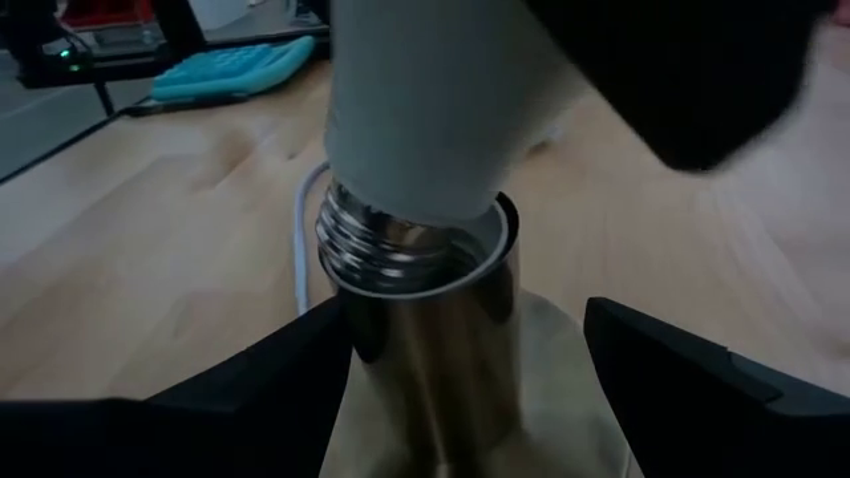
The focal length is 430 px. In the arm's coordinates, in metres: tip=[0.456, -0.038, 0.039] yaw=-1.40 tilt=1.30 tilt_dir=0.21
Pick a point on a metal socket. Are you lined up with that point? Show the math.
Metal socket: pixel (425, 331)
Where the gripper would land if it went straight down: (470, 315)
Gap right in the image ≈ -0.009 m
Gap up in the image ≈ -0.017 m
Image right, in the arm's axes = (cos(yaw), sin(yaw)) = (cos(-1.40), sin(-1.40)) = (0.170, -0.985)
Image up, in the arm's axes = (-sin(yaw), cos(yaw)) = (0.985, 0.170)
Move = gap right × image right + gap up × image up = -0.009 × (0.170, -0.985) + (-0.017) × (0.985, 0.170) = (-0.018, 0.006) m
New position = tip + move = (0.456, -0.038) + (-0.018, 0.006) = (0.438, -0.032) m
Length of the move = √((-0.018)² + 0.006²) = 0.019 m
Lined up (within 0.02 m)? 0.019 < 0.02, so yes
